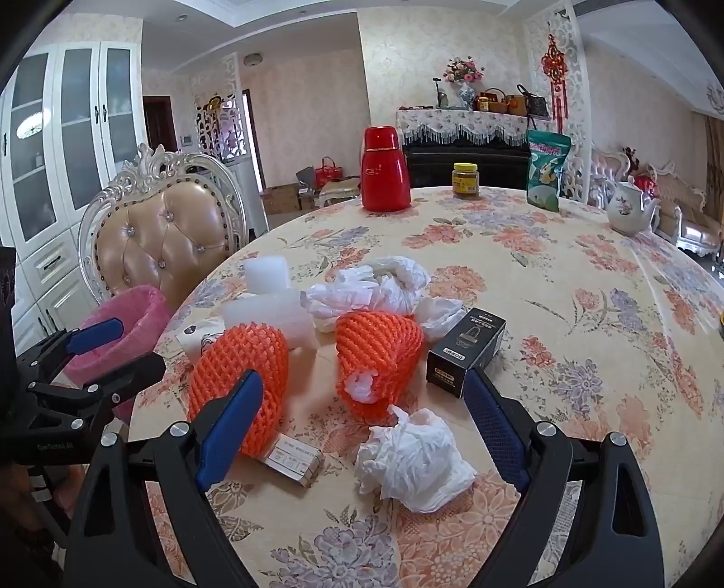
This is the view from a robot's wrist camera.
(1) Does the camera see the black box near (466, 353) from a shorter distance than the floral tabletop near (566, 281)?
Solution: yes
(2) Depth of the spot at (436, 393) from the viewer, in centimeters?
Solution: Maybe 23.5 centimeters.
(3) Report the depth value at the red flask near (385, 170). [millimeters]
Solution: 669 millimeters.
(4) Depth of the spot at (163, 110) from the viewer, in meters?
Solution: Depth: 2.027 meters.
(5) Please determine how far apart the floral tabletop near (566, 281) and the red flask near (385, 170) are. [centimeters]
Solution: About 50.9 centimeters, straight-line.
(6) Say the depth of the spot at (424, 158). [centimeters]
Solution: Close to 209.3 centimeters.
